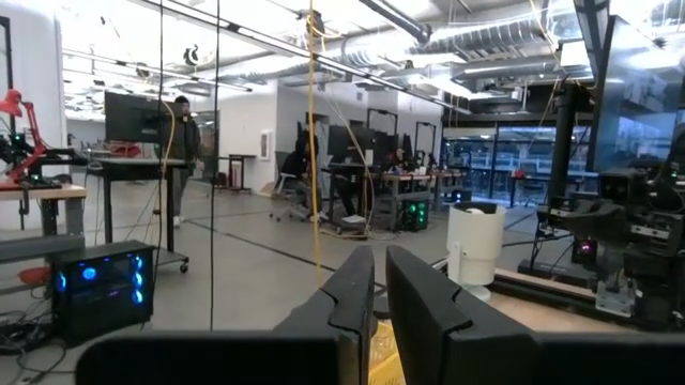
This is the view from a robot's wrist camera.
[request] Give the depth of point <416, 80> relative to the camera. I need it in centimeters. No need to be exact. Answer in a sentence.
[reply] Seen from the camera, point <416, 80> lies at a depth of 536 centimeters.
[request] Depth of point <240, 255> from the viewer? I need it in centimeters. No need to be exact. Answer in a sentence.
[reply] Looking through the camera, point <240, 255> is about 339 centimeters away.
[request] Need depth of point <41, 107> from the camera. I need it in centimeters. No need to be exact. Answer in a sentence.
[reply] Point <41, 107> sits 345 centimeters from the camera.
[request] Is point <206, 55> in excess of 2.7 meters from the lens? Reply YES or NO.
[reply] YES
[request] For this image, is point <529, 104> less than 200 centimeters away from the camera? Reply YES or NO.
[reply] NO
